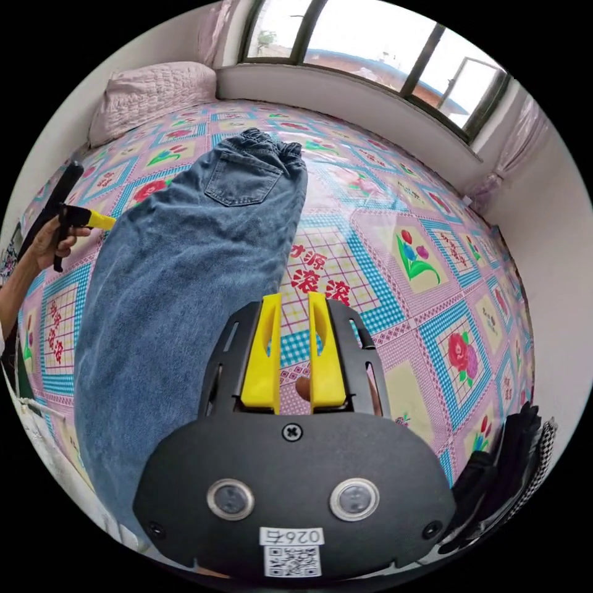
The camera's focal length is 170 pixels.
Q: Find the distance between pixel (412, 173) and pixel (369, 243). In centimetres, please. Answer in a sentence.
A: The distance from pixel (412, 173) to pixel (369, 243) is 74.4 centimetres.
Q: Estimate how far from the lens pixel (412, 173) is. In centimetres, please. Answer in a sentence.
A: Pixel (412, 173) sits 60.9 centimetres from the camera.
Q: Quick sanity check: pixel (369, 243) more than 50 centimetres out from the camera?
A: no
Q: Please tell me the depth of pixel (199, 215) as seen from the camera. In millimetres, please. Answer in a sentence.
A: The camera sees pixel (199, 215) at a depth of 225 millimetres.
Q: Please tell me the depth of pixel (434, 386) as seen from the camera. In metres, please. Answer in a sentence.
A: The camera is separated from pixel (434, 386) by 0.214 metres.
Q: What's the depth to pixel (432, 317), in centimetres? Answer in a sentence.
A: In this image, the depth of pixel (432, 317) is roughly 26.7 centimetres.
